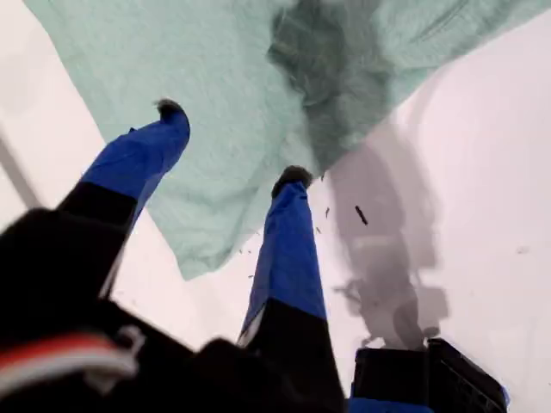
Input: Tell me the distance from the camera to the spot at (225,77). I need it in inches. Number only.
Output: 11.4
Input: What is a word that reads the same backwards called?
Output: It is called a palindrome.
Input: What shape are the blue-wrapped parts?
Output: They are long and narrow, like fingers.
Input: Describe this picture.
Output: Two blue-wrapped gripper fingers with dark tips reach over a pale green cloth on a white surface, with shadows and small dark bits nearby.
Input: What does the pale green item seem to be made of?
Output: It seems to be made of soft woven or knitted fabric.
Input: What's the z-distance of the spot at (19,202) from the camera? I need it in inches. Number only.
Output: 17.2
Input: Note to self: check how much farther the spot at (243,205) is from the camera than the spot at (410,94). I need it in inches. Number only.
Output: 3.3
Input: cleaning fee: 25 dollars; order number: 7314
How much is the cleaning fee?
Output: 25 dollars
